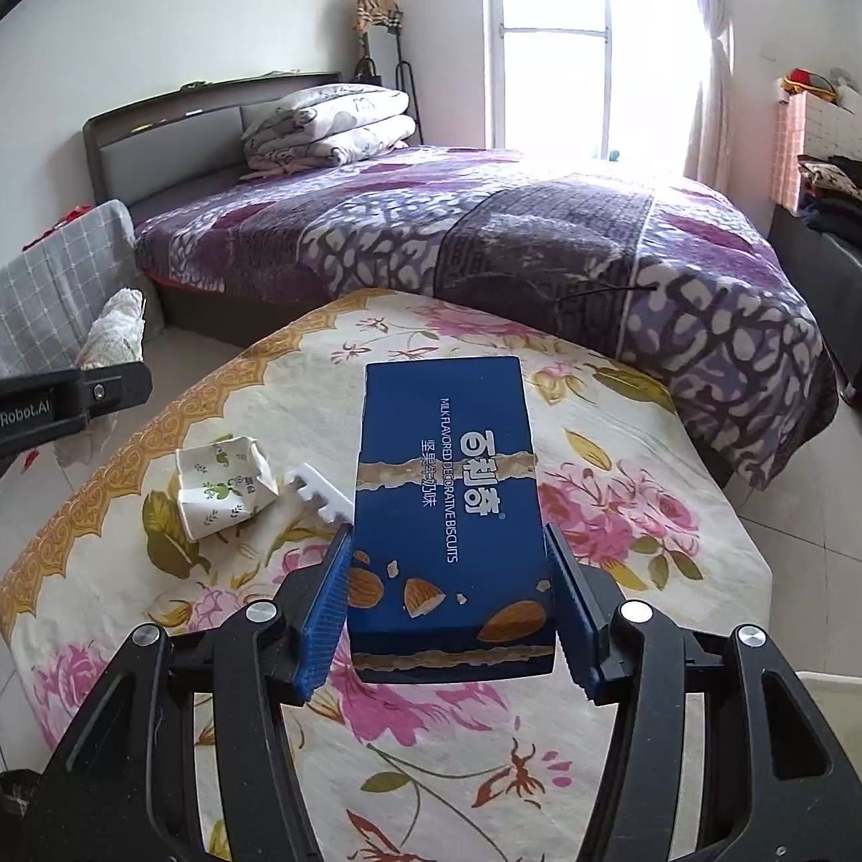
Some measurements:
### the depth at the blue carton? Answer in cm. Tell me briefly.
From where the picture was taken, the blue carton is about 10.1cm away.

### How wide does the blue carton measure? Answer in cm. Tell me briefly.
Edge to edge, the blue carton spans 5.2cm.

